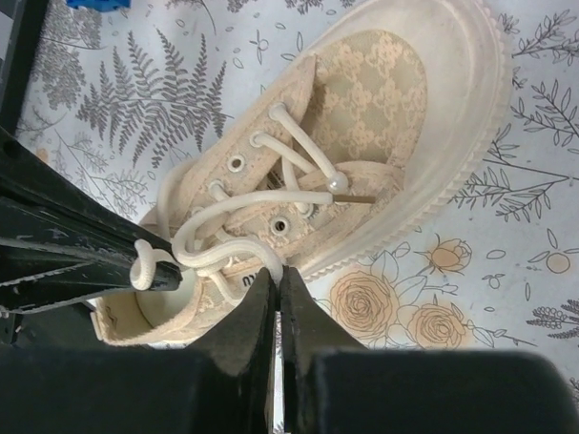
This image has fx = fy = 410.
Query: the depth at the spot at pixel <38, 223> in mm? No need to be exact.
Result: 152
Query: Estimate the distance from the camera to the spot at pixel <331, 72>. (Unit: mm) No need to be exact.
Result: 190
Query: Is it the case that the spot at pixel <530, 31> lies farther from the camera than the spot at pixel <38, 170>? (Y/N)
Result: Y
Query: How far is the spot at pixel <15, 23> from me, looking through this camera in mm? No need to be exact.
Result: 345
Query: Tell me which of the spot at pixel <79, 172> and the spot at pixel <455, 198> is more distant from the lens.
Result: spot at pixel <79, 172>
